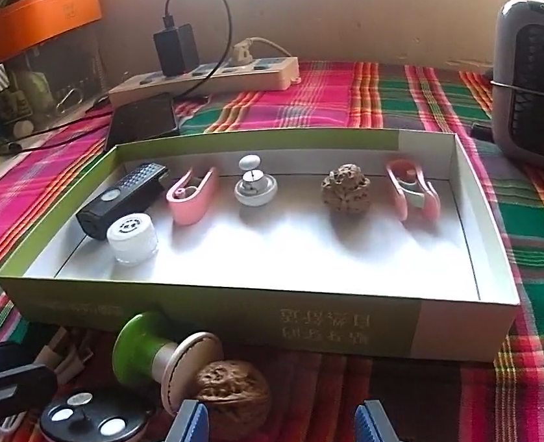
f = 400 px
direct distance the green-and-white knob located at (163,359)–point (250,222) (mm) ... 116
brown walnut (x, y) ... (232,390)
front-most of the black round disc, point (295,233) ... black round disc
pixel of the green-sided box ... (463,321)
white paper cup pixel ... white paper cup not visible
